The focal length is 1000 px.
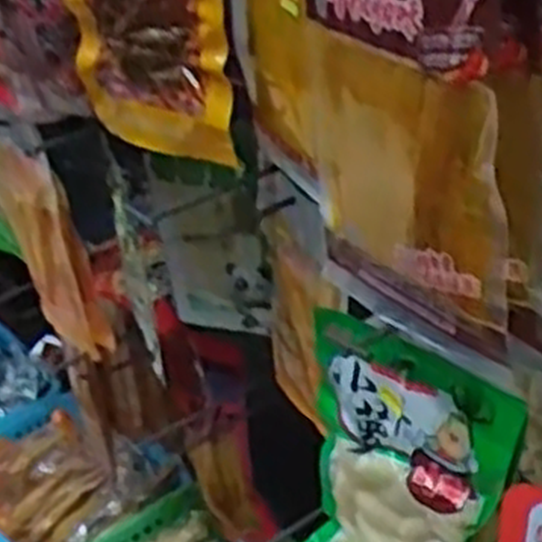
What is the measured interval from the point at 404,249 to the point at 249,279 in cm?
45.3

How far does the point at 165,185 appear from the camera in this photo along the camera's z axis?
96.6 cm

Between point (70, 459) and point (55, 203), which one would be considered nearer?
point (55, 203)

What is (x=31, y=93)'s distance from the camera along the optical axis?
0.88 meters

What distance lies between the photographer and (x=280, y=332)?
0.91m

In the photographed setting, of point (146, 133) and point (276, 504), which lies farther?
point (276, 504)

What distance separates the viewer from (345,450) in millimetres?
673

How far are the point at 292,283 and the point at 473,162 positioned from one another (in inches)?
15.06

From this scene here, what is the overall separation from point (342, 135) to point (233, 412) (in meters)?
0.63

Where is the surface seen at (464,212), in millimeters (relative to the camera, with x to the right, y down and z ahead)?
(95, -29, 490)

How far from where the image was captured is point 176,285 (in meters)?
1.02

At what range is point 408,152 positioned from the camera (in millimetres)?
507

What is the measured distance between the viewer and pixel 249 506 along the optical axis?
1217 millimetres

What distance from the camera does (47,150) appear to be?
0.90 metres

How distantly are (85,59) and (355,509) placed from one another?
384 mm

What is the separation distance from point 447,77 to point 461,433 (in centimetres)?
23.2

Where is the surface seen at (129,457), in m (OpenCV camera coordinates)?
(-0.208, 0.276, 1.481)

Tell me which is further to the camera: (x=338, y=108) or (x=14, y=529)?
(x=14, y=529)

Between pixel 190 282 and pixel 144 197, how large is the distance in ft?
0.36

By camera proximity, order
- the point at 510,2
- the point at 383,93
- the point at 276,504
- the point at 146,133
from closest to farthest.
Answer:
the point at 510,2, the point at 383,93, the point at 146,133, the point at 276,504

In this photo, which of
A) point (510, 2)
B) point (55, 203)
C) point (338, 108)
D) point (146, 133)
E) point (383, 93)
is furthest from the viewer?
point (55, 203)

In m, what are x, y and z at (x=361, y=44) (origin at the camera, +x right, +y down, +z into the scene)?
(0.046, -0.116, 0.516)

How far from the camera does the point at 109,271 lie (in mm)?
1157
